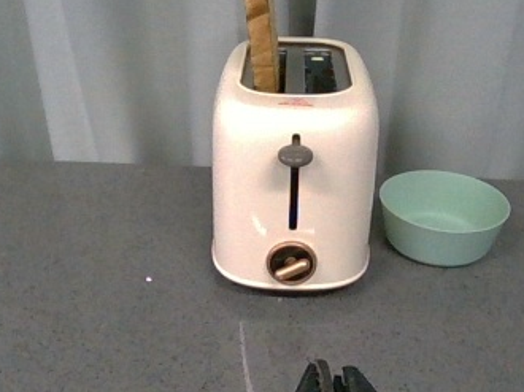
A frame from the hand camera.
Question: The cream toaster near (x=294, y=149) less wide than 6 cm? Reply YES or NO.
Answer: NO

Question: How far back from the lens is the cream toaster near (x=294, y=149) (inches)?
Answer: The distance between the lens and the cream toaster near (x=294, y=149) is 17.1 in.

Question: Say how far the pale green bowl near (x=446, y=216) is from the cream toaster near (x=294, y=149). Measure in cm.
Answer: The segment joining the pale green bowl near (x=446, y=216) and the cream toaster near (x=294, y=149) has a length of 27.2 cm.

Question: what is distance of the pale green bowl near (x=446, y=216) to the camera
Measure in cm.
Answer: Looking through the camera, the pale green bowl near (x=446, y=216) is about 64.9 cm away.

